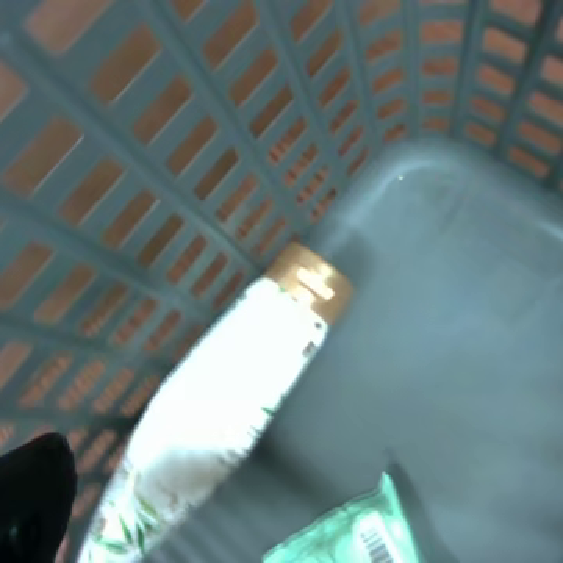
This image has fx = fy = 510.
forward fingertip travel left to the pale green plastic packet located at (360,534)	10.7 centimetres
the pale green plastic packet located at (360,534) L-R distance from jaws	right 1.3 centimetres
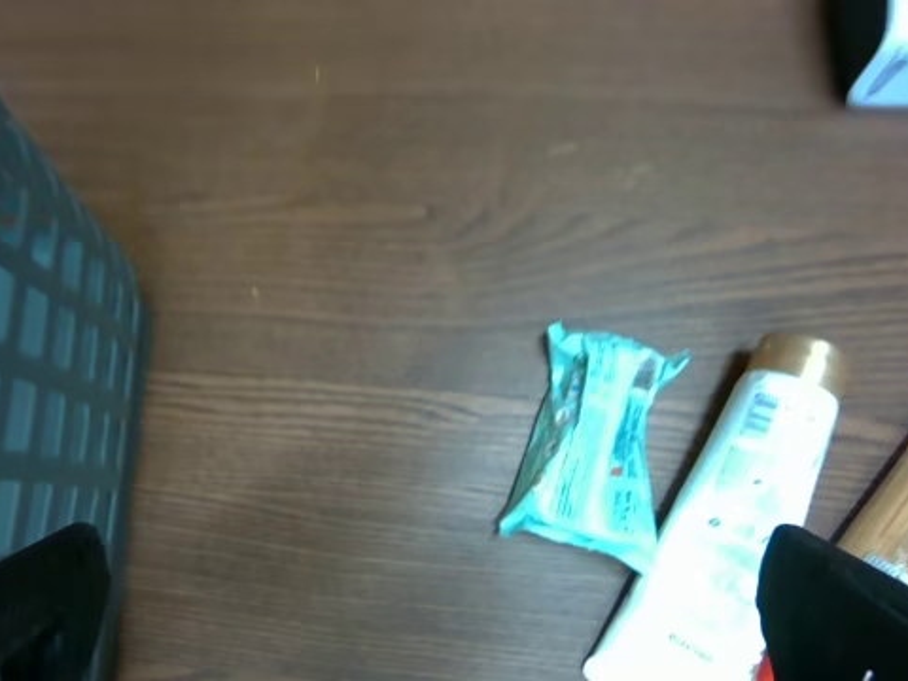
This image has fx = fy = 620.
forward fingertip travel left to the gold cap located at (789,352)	21.8 centimetres
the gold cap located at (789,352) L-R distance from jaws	right 19.4 centimetres
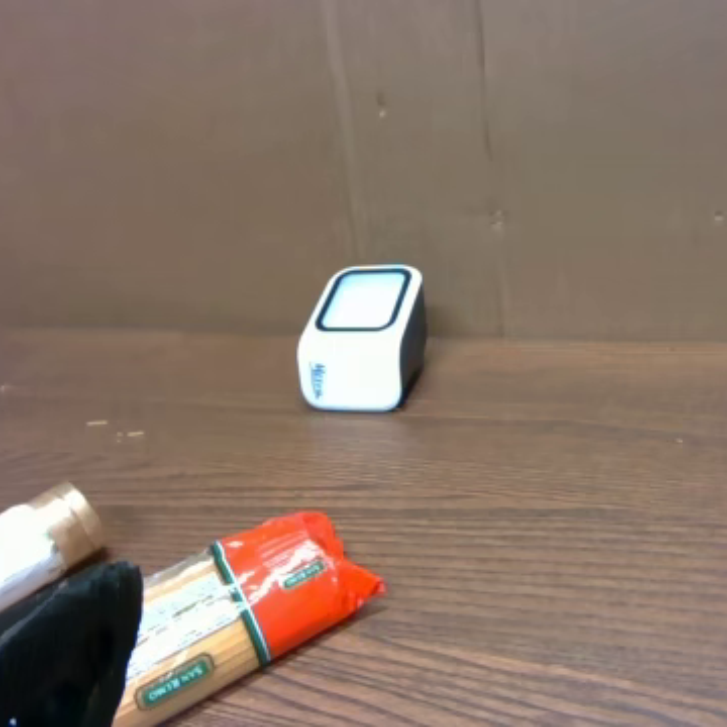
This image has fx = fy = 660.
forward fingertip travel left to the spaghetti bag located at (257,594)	16.9 centimetres
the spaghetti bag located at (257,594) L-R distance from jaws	left 9.5 centimetres
